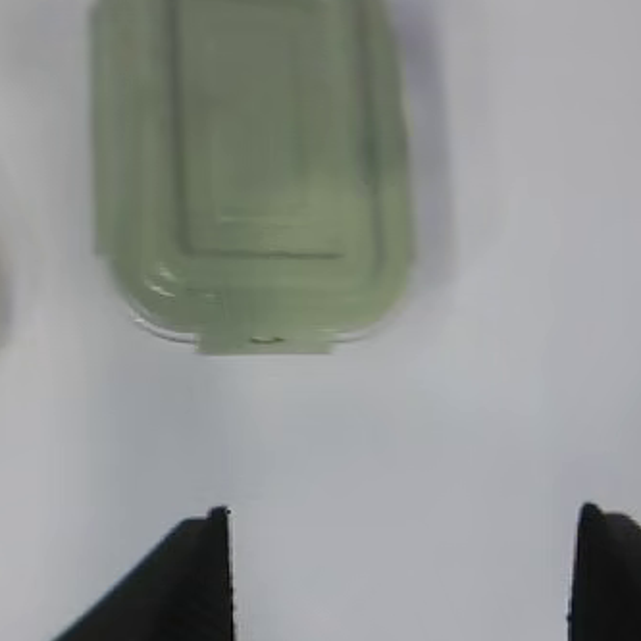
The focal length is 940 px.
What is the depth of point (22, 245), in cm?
35.0
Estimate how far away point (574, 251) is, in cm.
40.5
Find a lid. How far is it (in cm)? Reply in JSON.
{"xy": [255, 172], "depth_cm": 31.6}
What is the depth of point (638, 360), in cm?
40.3
